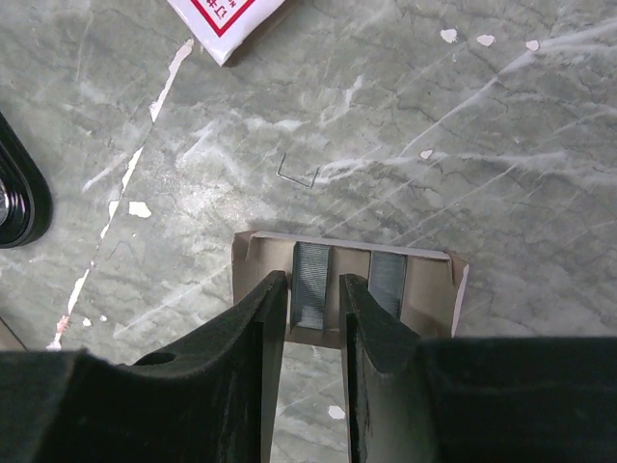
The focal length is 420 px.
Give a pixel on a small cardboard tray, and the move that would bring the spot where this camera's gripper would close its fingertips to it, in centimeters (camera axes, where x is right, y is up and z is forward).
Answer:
(434,290), offset (4.3, -0.3, -0.2)

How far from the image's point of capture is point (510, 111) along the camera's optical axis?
0.124 m

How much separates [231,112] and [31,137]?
0.258 ft

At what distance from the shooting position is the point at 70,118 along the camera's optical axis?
152mm

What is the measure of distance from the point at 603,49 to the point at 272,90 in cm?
9.9

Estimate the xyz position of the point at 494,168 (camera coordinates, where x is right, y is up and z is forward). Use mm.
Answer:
(59, 20, 130)

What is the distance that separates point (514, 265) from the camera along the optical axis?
0.455 feet

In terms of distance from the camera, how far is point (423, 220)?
140 mm

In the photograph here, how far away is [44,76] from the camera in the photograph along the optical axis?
0.149 m

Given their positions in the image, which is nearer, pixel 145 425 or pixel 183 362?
pixel 145 425

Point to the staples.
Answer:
(309,280)

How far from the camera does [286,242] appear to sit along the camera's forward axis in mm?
152

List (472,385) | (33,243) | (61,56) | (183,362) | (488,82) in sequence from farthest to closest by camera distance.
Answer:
(33,243) → (61,56) → (488,82) → (183,362) → (472,385)

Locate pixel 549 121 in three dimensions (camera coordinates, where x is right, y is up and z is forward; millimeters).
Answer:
(73, 34, 123)

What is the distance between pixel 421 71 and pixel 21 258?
0.172 metres

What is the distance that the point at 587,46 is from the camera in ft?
0.376

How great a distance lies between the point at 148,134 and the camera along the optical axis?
5.85 inches

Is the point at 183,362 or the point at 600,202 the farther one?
the point at 600,202
